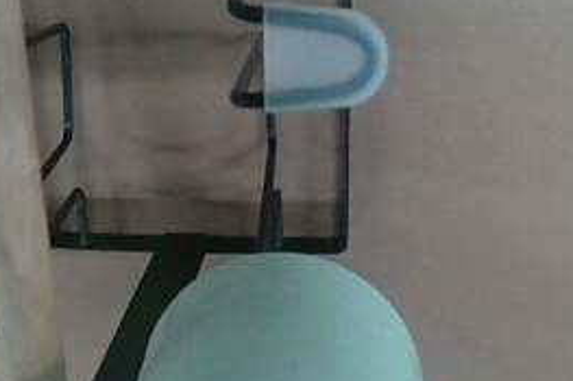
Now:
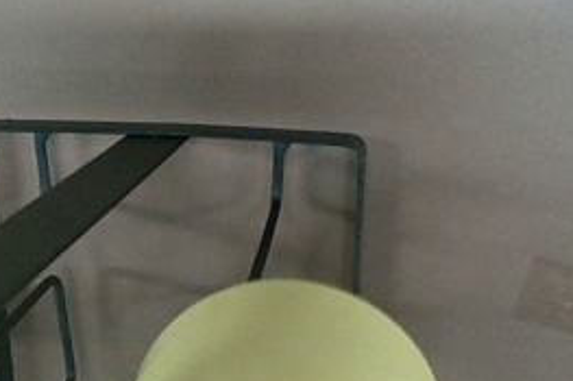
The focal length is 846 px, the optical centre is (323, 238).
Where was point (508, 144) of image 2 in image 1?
out of view
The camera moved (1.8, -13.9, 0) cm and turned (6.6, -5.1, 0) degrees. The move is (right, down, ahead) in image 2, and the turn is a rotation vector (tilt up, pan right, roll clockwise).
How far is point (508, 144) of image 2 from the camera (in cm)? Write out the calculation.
Same point in image 1: out of view, so can't triangulate
Depth by eye ≈ 26.6 cm
